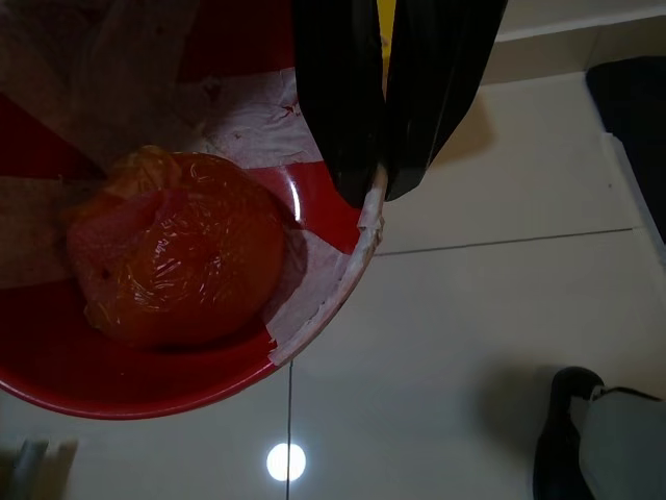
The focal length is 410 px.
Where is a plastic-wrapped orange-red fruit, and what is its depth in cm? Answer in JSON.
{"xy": [177, 247], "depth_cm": 11.7}
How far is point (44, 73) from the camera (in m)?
0.15
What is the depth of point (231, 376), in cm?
9.8
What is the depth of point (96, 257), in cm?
12.7
